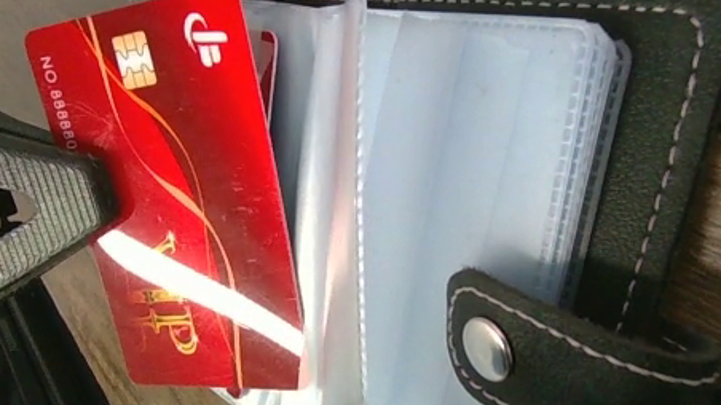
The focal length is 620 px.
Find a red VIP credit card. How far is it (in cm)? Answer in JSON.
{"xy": [147, 83], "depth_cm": 13.1}
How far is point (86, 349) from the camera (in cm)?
26.5
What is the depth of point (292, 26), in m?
0.132
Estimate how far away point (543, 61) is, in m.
0.086
